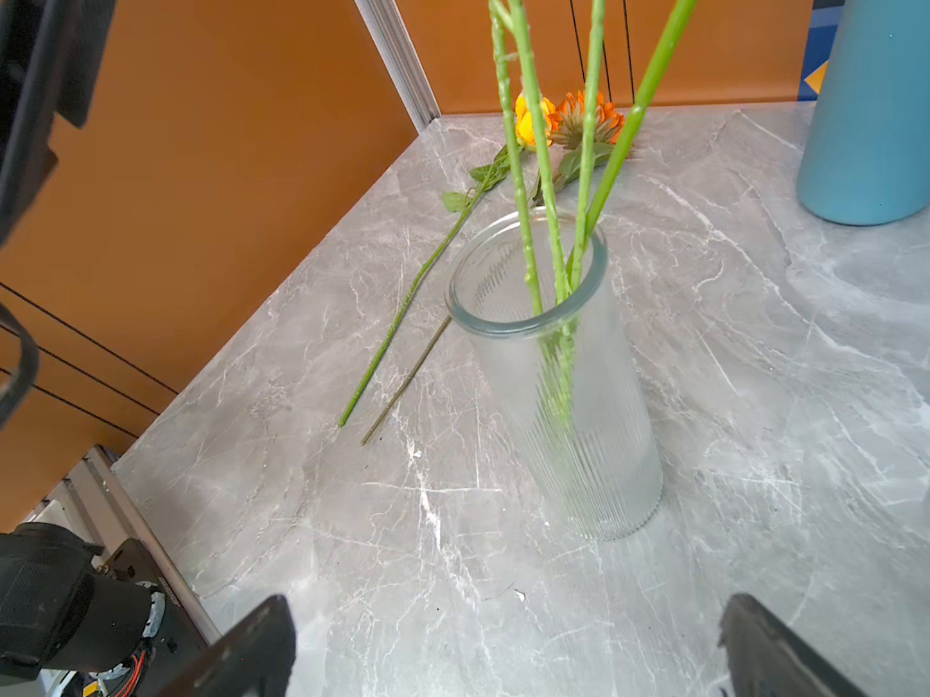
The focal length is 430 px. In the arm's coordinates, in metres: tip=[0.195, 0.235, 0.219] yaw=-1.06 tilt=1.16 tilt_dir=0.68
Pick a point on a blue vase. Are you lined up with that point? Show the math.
Blue vase: pixel (914, 46)
Where the gripper would land if it went straight down: (629, 684)
Offset right in the picture ≈ 0.244 m
Offset up in the picture ≈ 0.294 m
Picture right, in the arm's axes = (cos(yaw), sin(yaw)) = (cos(-1.06), sin(-1.06)) = (0.489, -0.872)
Picture up, in the arm's axes = (-sin(yaw), cos(yaw)) = (0.872, 0.489)
Move = offset right · picture right + offset up · picture up = 0.244 · (0.489, -0.872) + 0.294 · (0.872, 0.489) = (0.376, -0.069) m
New position = tip + move = (0.195, 0.235) + (0.376, -0.069) = (0.571, 0.166) m
Distance to move = √(0.376² + (-0.069)²) = 0.382 m
Lined up (within 0.02 m)? 0.382 ≥ 0.02, so no
